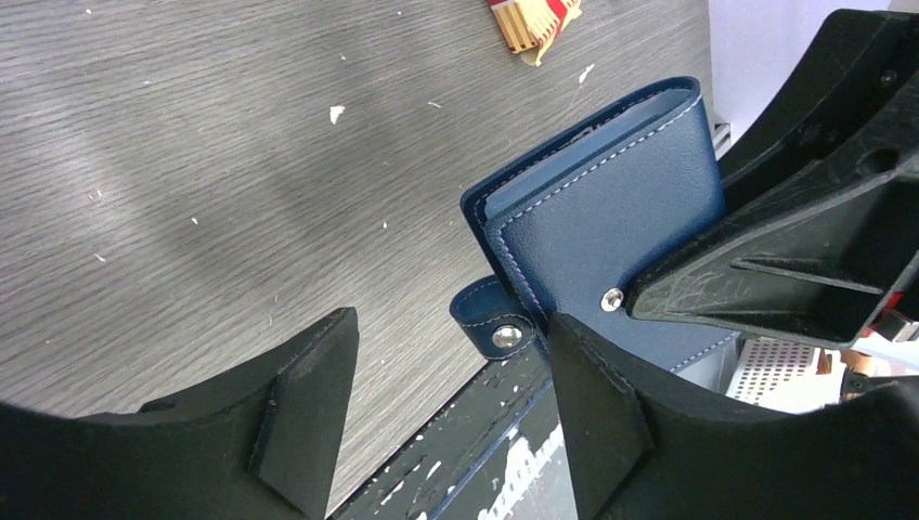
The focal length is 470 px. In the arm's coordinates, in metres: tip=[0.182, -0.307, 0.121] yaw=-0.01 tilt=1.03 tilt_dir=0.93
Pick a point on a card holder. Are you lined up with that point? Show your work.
Card holder: pixel (585, 210)
Going straight down, the gripper lands at: (294, 282)
Error right in the image ≈ 0.019 m
Error up in the image ≈ 0.034 m
Image right, in the arm's axes = (cos(yaw), sin(yaw)) = (cos(-0.01), sin(-0.01)) = (1.000, -0.010)
Image up, in the arm's axes = (-sin(yaw), cos(yaw)) = (0.010, 1.000)
Move = error right × image right + error up × image up = 0.019 × (1.000, -0.010) + 0.034 × (0.010, 1.000) = (0.019, 0.034) m
Target = tip + move = (0.182, -0.307) + (0.019, 0.034) = (0.201, -0.273) m
Length of the move = √(0.019² + 0.034²) = 0.039 m
Lined up (within 0.02 m)? 0.039 ≥ 0.02, so no
